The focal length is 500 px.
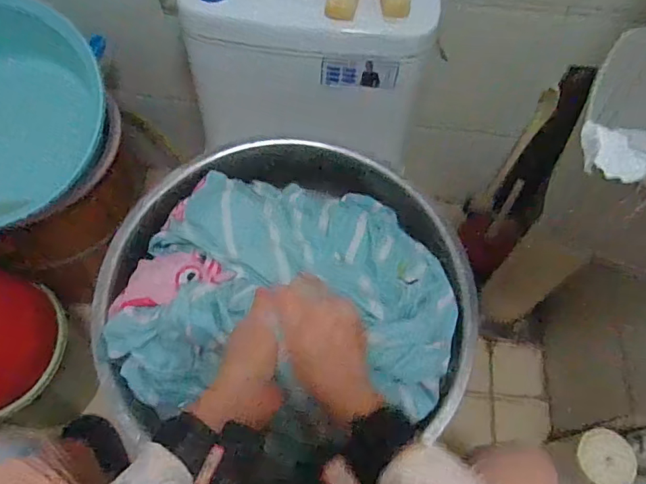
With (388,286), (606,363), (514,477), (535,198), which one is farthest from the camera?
(535,198)

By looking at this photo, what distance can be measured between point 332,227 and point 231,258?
131mm

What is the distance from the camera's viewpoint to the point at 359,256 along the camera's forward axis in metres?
0.593

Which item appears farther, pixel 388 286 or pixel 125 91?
pixel 125 91

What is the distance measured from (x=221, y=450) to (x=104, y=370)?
277 millimetres

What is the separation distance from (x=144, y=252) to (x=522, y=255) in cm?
79.7

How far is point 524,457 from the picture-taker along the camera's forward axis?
638 millimetres

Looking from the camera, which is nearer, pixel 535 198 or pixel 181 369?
pixel 181 369

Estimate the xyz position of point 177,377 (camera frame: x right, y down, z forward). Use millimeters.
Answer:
(-166, 154, 561)

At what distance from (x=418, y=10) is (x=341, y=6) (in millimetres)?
107

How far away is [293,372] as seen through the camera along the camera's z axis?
416 mm

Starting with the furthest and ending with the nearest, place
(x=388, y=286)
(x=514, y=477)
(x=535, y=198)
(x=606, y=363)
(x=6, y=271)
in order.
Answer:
(x=535, y=198)
(x=606, y=363)
(x=6, y=271)
(x=514, y=477)
(x=388, y=286)

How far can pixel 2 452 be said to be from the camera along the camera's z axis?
0.566 m

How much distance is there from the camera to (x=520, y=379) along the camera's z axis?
1132 millimetres

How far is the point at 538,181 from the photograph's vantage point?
1.037 m

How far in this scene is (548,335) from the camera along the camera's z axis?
41.70 inches

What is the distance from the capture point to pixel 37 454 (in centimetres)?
58.2

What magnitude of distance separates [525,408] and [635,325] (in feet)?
1.263

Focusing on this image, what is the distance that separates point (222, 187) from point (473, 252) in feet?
2.517

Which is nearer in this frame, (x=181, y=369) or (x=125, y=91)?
(x=181, y=369)

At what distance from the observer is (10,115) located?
883 millimetres

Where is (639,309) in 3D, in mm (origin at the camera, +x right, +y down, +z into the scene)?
(509, 108, 803)

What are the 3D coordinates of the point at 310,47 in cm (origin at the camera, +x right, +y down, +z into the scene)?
(-1.8, -27.5, 70.1)
